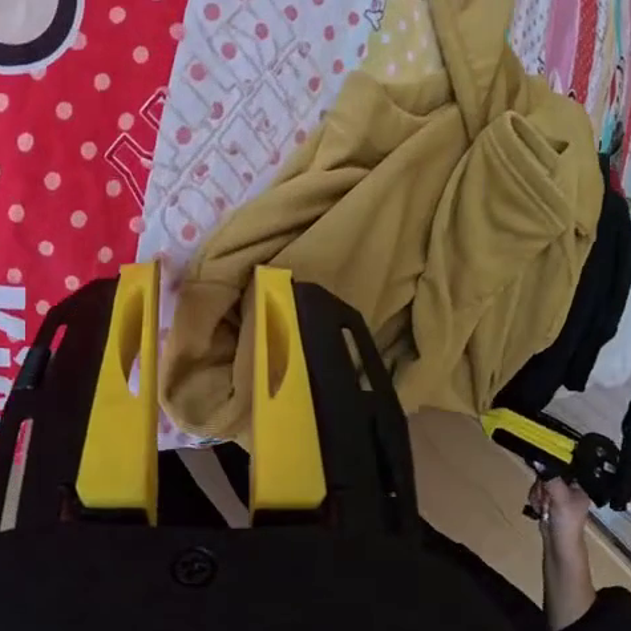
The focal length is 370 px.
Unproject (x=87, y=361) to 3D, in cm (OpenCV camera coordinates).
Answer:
(-5.3, 1.2, 7.7)

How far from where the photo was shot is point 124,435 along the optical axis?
0.221 ft

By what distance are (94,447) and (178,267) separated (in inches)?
4.61

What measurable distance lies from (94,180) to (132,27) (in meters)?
0.064

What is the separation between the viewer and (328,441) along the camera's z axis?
79 millimetres

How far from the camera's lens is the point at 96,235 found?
0.436 ft

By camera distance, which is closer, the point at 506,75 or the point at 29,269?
the point at 29,269

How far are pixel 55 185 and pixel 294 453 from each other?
0.418 feet

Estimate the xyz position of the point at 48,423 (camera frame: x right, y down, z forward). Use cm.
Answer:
(-5.4, 2.4, 6.4)

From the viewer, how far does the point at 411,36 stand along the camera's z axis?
7.40 inches

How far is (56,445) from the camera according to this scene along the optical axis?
6.1 centimetres

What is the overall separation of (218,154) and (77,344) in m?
0.110

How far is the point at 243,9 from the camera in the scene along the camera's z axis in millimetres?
126

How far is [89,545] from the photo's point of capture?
4.5cm

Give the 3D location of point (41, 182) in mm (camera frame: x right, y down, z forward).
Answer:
(-101, -50, 109)

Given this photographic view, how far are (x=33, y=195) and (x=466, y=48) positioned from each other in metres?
0.265

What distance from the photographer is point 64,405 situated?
0.222 feet

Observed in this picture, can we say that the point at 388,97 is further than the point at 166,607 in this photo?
Yes

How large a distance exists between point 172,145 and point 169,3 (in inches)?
2.38

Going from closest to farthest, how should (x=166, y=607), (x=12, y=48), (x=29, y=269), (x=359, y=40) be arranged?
(x=166, y=607) → (x=12, y=48) → (x=29, y=269) → (x=359, y=40)

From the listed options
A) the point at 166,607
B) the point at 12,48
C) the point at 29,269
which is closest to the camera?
the point at 166,607

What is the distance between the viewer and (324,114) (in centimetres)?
17.8

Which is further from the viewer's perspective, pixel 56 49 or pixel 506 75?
pixel 506 75
